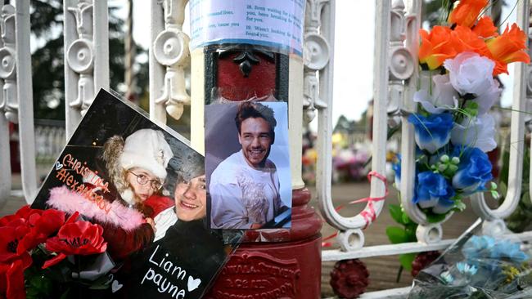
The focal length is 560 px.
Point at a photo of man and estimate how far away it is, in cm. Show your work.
Location: (250, 171)
Edges: (244, 227), (259, 103)
Apparent size = √((259 − 244)² + (227 − 103)²) = 125 px
Real size ≈ 14.4 cm
Distance = focal length × real size / apparent size = 560 × 14.4 / 125 = 64.5 cm
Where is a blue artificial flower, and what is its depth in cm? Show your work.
Location: (493, 249)
Edges: (463, 246), (528, 256)
Apparent size = √((528 − 463)² + (256 − 246)²) = 66 px
Real size ≈ 10.1 cm
Distance = focal length × real size / apparent size = 560 × 10.1 / 66 = 85.7 cm
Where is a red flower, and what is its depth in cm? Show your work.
Location: (75, 241)
Edges: (47, 249), (102, 232)
Apparent size = √((102 − 47)² + (249 − 232)²) = 58 px
Real size ≈ 6.2 cm
Distance = focal length × real size / apparent size = 560 × 6.2 / 58 = 59.9 cm
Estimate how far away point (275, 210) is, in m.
0.647
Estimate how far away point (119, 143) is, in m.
0.664
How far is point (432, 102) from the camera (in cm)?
85.8
